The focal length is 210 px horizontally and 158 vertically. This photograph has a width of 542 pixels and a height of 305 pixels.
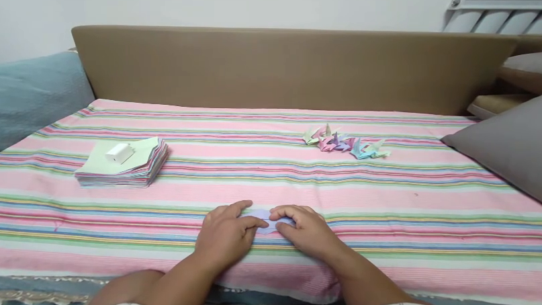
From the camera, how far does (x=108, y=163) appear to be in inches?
16.12

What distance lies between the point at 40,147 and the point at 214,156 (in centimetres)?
46.7

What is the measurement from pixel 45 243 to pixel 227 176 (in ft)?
1.062

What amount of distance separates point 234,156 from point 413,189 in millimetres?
403

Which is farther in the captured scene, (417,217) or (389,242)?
(417,217)

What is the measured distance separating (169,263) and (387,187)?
44.1 cm

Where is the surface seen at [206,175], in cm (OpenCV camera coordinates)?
(-14.6, 6.7, 47.9)

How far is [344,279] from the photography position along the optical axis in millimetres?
297

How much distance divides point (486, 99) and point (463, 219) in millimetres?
648

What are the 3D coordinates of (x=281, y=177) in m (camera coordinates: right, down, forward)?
(0.020, 0.071, 0.495)

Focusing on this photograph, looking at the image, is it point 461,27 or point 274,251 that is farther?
point 461,27

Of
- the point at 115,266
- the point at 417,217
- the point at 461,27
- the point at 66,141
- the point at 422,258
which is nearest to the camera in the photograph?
the point at 115,266

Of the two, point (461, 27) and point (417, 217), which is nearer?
point (417, 217)

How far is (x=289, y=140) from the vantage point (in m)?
0.660

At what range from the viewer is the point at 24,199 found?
377mm

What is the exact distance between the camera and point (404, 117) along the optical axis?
2.865 feet

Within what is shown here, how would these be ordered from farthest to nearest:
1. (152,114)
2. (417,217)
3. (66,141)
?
(152,114)
(66,141)
(417,217)

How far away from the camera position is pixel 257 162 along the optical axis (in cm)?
53.8

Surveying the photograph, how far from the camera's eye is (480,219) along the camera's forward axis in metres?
0.453

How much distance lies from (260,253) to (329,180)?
0.806 feet

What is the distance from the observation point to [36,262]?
1.071ft

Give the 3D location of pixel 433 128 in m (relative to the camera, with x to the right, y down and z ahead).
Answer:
(0.554, -0.114, 0.798)

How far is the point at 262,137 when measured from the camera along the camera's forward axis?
65.4 cm
